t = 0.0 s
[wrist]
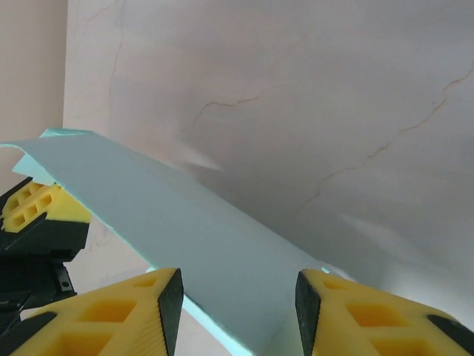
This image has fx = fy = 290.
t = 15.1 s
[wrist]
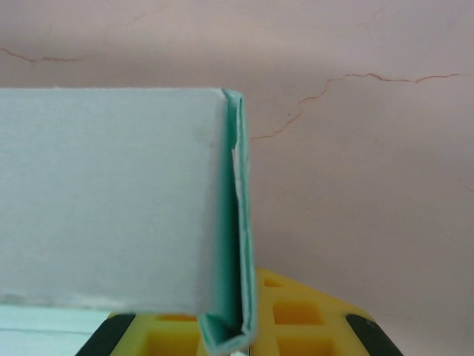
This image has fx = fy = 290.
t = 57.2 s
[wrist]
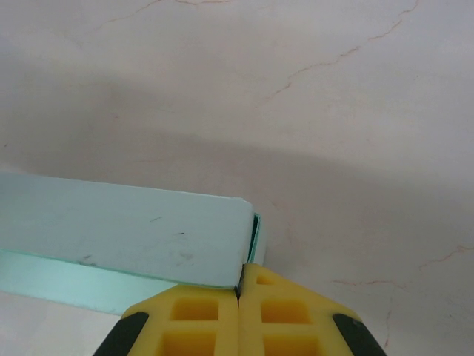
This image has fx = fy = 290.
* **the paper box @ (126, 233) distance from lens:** 3.4 inches
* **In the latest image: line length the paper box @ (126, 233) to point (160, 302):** 1.1 inches
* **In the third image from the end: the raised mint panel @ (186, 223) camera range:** 5.8 inches
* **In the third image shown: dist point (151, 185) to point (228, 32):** 6.0 inches
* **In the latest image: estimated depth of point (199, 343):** 2.3 inches
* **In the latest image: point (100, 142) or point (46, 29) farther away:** Point (46, 29)
